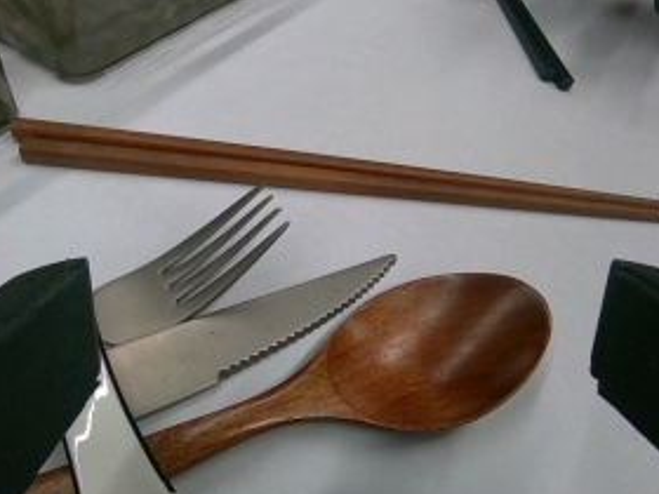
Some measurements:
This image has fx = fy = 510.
[request] point (391, 139) vs point (267, 410), which is further away
A: point (391, 139)
B: point (267, 410)
[reply] A
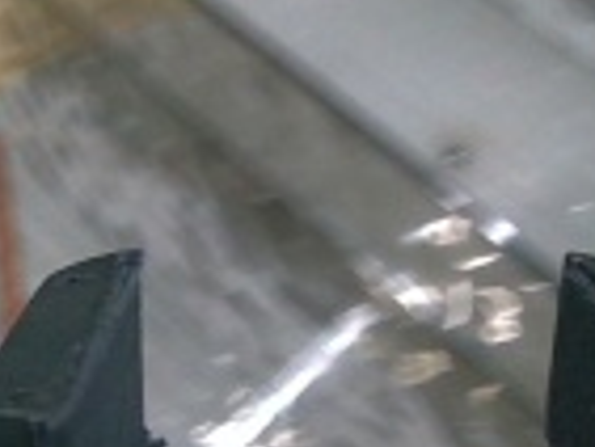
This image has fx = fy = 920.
[request] point (272, 23) vs point (584, 368), which is further away
A: point (272, 23)
B: point (584, 368)
[reply] A
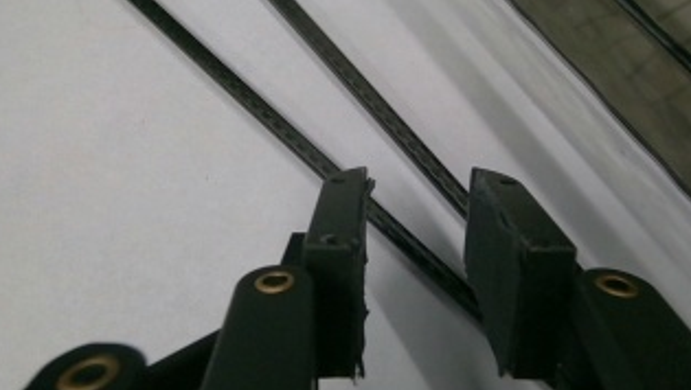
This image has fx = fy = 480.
[request] point (183, 373) vs point (553, 213), which is further away
A: point (553, 213)
B: point (183, 373)
[reply] A
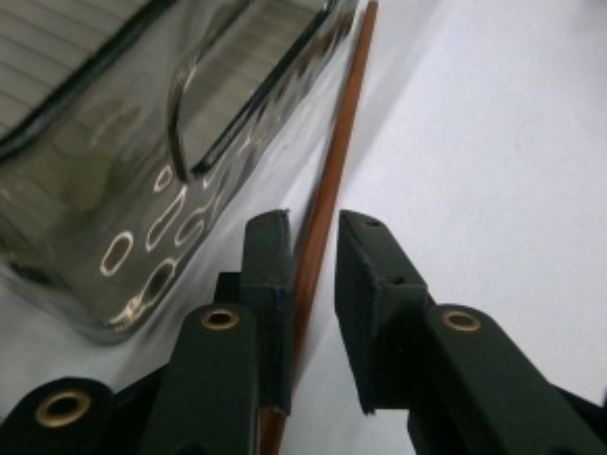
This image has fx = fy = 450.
[request] point (61, 15) vs point (474, 356), which is further away
A: point (61, 15)
B: point (474, 356)
[reply] A
